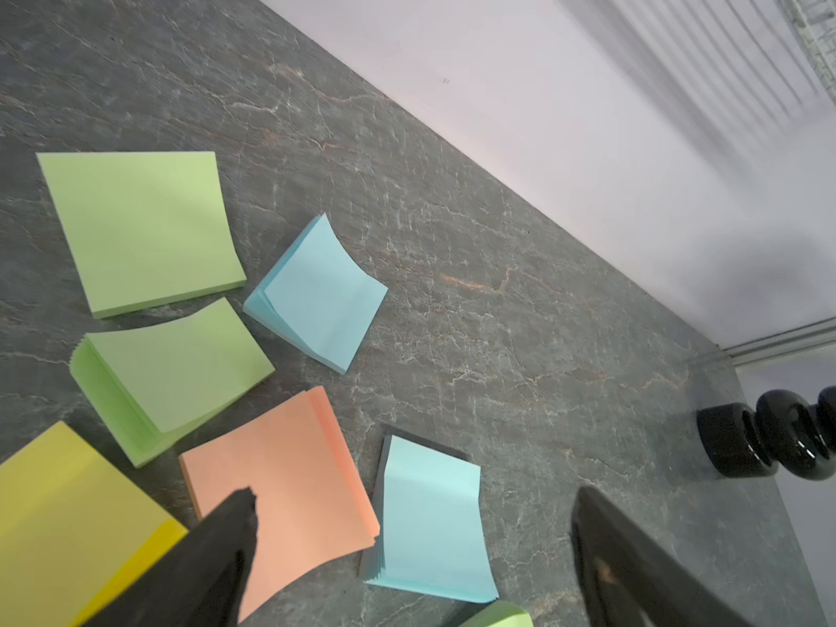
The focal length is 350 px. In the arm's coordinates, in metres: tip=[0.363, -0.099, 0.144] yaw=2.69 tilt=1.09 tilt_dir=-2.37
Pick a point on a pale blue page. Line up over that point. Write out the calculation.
Pale blue page: pixel (435, 545)
Going straight down, the gripper lands at: (286, 515)
Offset right in the image ≈ 0.089 m
Offset up in the image ≈ -0.014 m
Image right, in the arm's axes = (cos(yaw), sin(yaw)) = (cos(2.69), sin(2.69)) = (-0.900, 0.436)
Image up, in the arm's axes = (-sin(yaw), cos(yaw)) = (-0.436, -0.900)
Move = offset right × image right + offset up × image up = 0.089 × (-0.900, 0.436) + (-0.014) × (-0.436, -0.900) = (-0.074, 0.051) m
New position = tip + move = (0.363, -0.099) + (-0.074, 0.051) = (0.289, -0.048) m
Length of the move = √((-0.074)² + 0.051²) = 0.090 m
Lined up before moving (within 0.02 m)? 0.090 ≥ 0.02, so no
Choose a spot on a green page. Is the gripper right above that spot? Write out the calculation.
Green page: pixel (139, 205)
Going straight down, the gripper lands at: (286, 515)
Offset right in the image ≈ -0.105 m
Offset up in the image ≈ 0.138 m
Image right, in the arm's axes = (cos(yaw), sin(yaw)) = (cos(2.69), sin(2.69)) = (-0.900, 0.436)
Image up, in the arm's axes = (-sin(yaw), cos(yaw)) = (-0.436, -0.900)
Move = offset right × image right + offset up × image up = -0.105 × (-0.900, 0.436) + 0.138 × (-0.436, -0.900) = (0.034, -0.170) m
New position = tip + move = (0.363, -0.099) + (0.034, -0.170) = (0.397, -0.269) m
Length of the move = √(0.034² + (-0.170)²) = 0.173 m
Lined up (within 0.02 m)? 0.173 ≥ 0.02, so no
